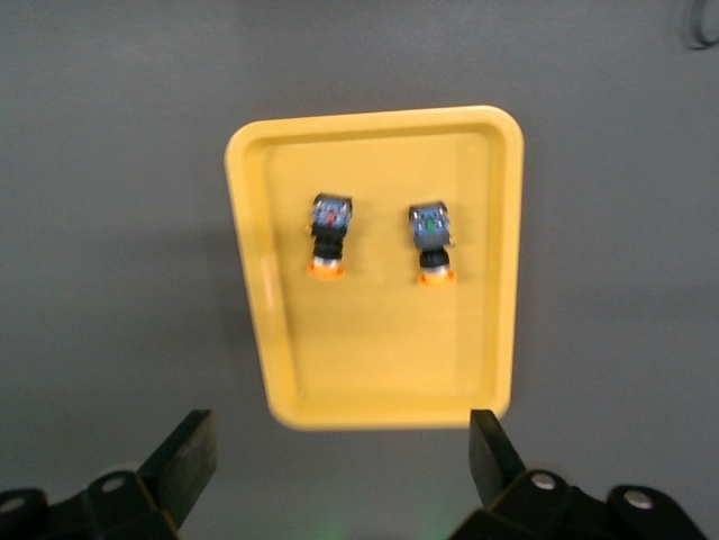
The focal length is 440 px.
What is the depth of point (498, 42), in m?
0.376
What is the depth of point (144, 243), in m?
0.464
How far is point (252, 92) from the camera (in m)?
0.404
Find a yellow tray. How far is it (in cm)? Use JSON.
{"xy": [367, 349], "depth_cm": 49.0}
